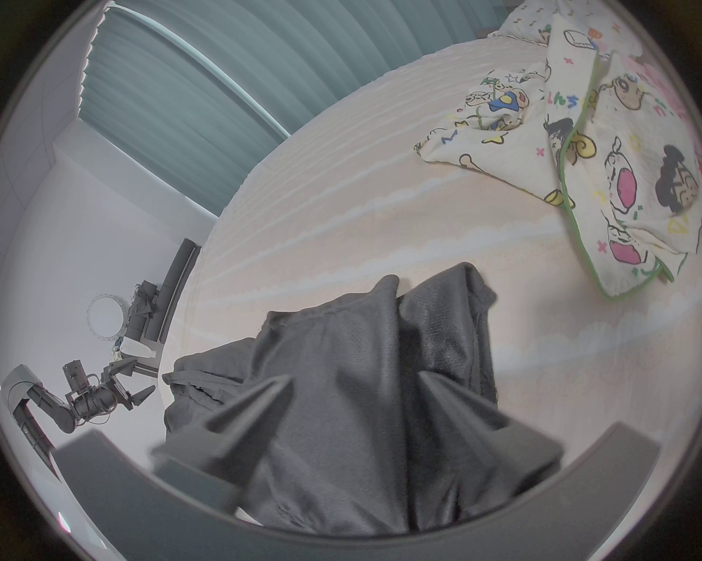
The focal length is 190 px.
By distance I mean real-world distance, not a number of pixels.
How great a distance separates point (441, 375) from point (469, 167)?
16.8 centimetres

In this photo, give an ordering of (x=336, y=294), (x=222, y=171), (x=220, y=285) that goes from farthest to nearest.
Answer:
(x=222, y=171), (x=220, y=285), (x=336, y=294)

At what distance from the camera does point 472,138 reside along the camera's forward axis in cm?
12.3

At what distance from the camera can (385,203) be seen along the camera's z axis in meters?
0.184

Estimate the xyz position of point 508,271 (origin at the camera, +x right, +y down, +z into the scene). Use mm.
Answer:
(97, -6, 96)

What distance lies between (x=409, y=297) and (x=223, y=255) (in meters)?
0.559

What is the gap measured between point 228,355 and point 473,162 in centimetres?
36.4

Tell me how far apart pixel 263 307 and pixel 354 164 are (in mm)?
248

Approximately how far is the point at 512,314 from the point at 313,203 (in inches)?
11.08

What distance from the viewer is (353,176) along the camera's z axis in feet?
0.810

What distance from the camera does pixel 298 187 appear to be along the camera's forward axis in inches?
14.07

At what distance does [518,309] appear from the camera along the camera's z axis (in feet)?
0.279

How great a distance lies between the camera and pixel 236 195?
0.984 metres

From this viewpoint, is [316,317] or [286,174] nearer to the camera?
[316,317]

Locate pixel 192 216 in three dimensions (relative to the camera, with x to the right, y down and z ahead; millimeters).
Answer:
(-1910, -785, 1815)

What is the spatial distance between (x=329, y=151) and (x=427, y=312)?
1.334 ft

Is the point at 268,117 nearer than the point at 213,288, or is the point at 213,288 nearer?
the point at 213,288

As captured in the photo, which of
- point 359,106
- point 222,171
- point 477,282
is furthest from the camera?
point 222,171

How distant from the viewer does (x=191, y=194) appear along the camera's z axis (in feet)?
5.607

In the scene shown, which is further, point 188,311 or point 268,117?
point 268,117

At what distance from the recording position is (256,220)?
43.4 centimetres

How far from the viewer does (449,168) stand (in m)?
0.155

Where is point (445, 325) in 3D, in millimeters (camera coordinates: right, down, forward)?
(51, 24, 94)
